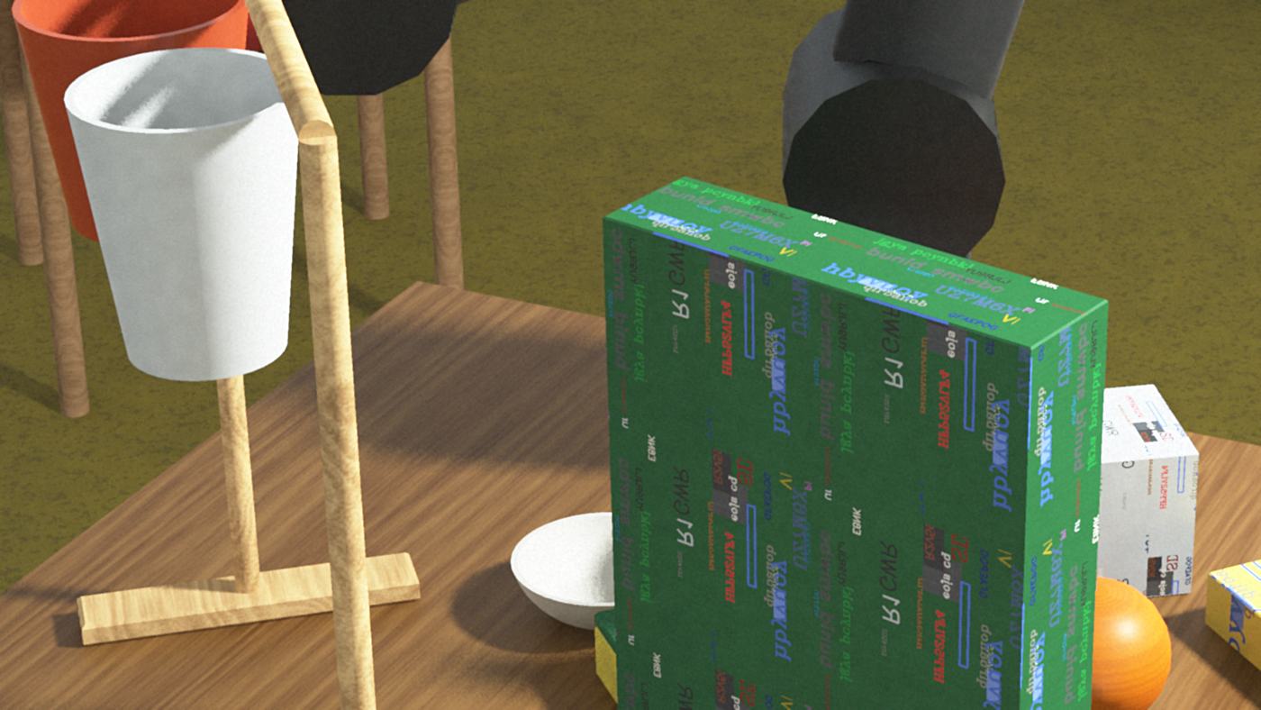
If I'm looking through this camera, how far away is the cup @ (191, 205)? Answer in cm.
109
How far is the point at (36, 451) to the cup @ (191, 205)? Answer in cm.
208
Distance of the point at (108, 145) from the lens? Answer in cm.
108
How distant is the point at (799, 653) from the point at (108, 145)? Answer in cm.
38
